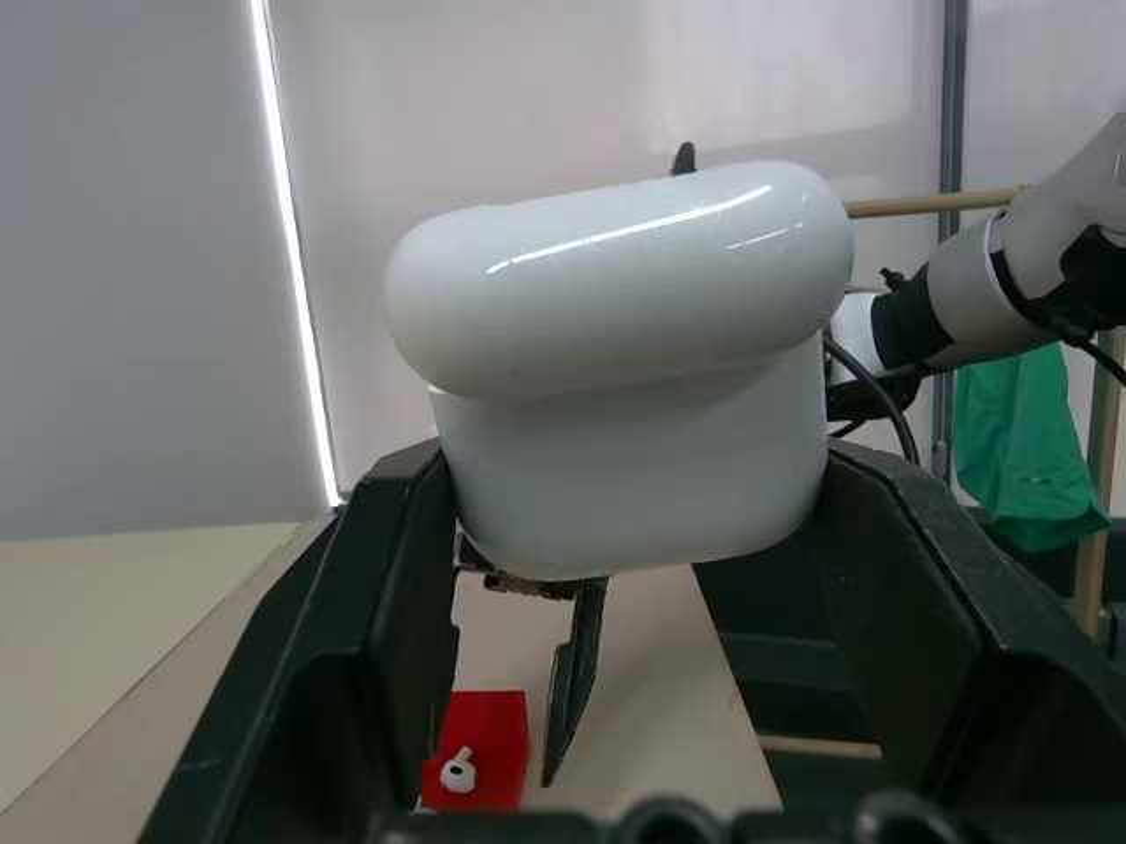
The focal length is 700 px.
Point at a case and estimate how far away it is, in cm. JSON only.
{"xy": [625, 370], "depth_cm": 7.6}
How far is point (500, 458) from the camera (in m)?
0.086
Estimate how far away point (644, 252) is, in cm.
7.0
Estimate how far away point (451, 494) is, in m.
0.094
